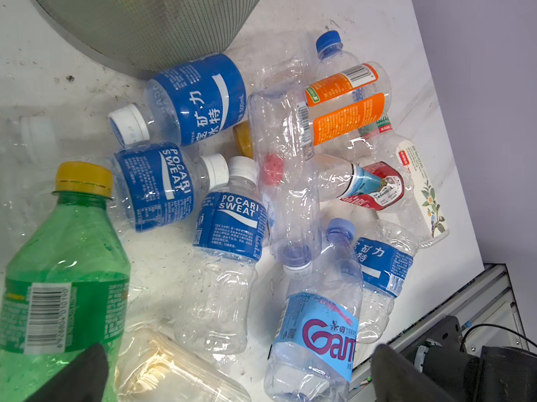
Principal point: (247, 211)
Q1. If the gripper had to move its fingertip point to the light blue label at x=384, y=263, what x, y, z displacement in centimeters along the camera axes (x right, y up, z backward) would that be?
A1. (15.9, -0.5, -19.7)

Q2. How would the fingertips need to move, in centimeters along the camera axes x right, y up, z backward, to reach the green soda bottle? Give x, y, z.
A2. (-8.7, 2.2, -3.9)

